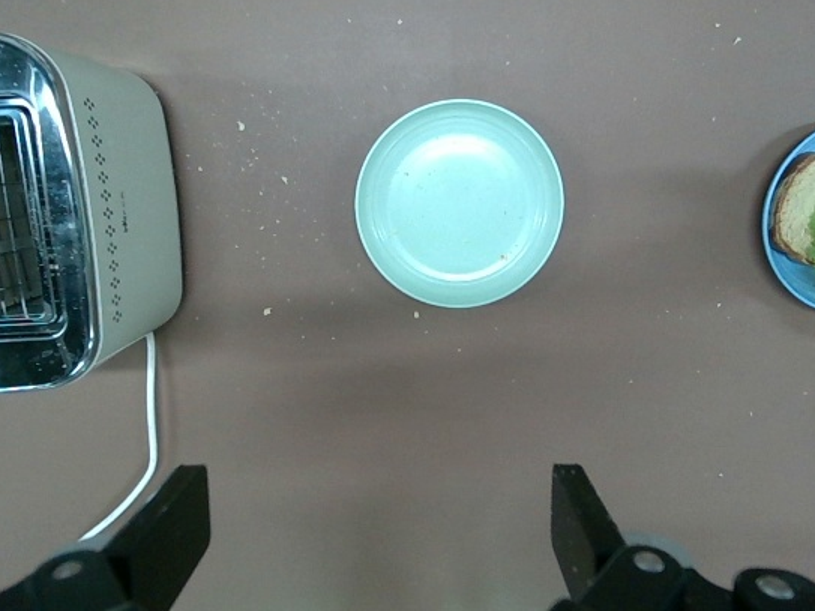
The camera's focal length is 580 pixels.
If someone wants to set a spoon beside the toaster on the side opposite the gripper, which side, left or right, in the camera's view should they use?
left
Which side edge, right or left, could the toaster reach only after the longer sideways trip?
right
